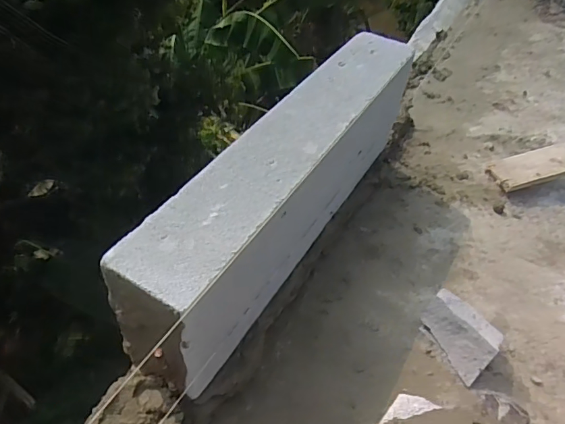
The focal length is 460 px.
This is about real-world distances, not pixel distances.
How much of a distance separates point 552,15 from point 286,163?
147.5cm

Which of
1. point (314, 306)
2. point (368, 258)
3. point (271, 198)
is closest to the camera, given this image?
point (271, 198)

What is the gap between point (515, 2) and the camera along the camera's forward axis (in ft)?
5.216

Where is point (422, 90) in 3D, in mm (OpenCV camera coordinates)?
(349, -306, 1188)

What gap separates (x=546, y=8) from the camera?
1.598m

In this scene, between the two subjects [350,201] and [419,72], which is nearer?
[350,201]

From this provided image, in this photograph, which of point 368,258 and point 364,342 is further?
point 368,258

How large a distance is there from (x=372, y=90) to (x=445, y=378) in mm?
405

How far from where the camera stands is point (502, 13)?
151.1 cm

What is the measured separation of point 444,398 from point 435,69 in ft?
3.022

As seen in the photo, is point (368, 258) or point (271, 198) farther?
point (368, 258)

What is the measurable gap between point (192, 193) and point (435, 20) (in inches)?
67.41

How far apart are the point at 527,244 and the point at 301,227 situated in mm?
466

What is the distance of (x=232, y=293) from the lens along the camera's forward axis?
464 millimetres

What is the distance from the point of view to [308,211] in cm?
59.7

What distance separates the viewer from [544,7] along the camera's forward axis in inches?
63.17

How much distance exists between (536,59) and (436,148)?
1.920 feet

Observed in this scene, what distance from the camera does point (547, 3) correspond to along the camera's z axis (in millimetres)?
1639

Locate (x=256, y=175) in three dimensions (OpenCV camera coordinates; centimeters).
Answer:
(-3.0, -4.0, 51.8)

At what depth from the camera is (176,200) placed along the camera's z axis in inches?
18.85

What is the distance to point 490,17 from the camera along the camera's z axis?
1.485 meters

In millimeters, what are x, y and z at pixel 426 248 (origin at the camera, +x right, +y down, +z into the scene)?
(242, 61, 799)

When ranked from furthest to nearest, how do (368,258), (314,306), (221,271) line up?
(368,258) → (314,306) → (221,271)
